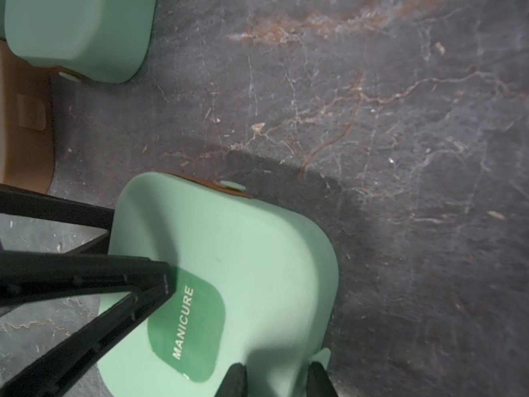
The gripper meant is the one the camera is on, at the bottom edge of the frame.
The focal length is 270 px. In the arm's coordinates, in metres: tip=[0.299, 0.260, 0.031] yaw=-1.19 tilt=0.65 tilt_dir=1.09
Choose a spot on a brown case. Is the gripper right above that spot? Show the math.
Brown case: pixel (1, 116)
Spot straight below the gripper: (279, 386)
Error right in the picture ≈ -0.211 m
Error up in the picture ≈ 0.124 m
Picture right, in the arm's axes = (cos(yaw), sin(yaw)) = (cos(-1.19), sin(-1.19)) = (0.372, -0.928)
Picture up, in the arm's axes = (-sin(yaw), cos(yaw)) = (0.928, 0.372)
Move = error right · picture right + error up · picture up = -0.211 · (0.372, -0.928) + 0.124 · (0.928, 0.372) = (0.037, 0.242) m
Goal = tip + move = (0.299, 0.260) + (0.037, 0.242) = (0.336, 0.502) m
Length of the move = √(0.037² + 0.242²) = 0.245 m
Lined up (within 0.02 m)? 0.245 ≥ 0.02, so no
